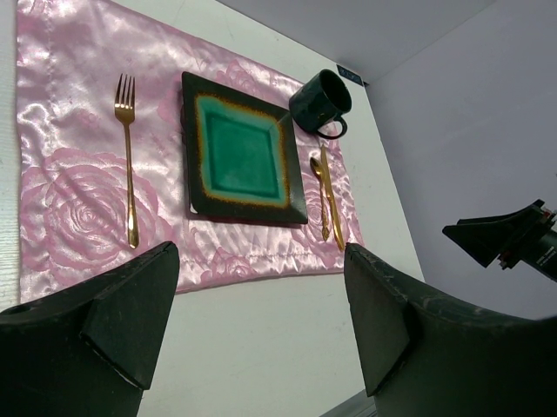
Input: Relative to my gripper, is the gold fork at (124,102) on the left or the right?
Output: Left, judging by the image.
Input: Approach-axis distance from fingertips to the gold fork at (124,102), please. Answer in meters.
Output: About 0.287 meters.
Input: How far is the gold handle at (132,216) beyond where the jaws currently end, along the gripper axis (meters)?
Output: The gold handle at (132,216): 0.153 meters.
Input: Is the target, the gold handle at (132,216), left or right of where the fingers are?
Output: Left.
